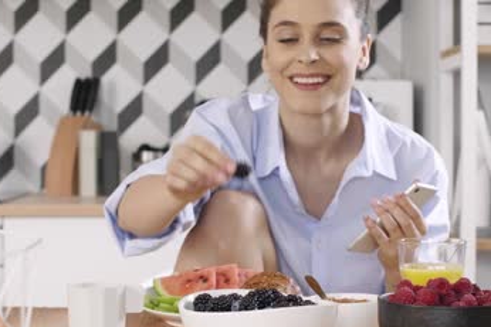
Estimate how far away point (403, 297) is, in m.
1.603
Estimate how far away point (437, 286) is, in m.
1.598
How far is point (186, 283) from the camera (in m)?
1.921
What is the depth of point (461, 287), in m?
1.598
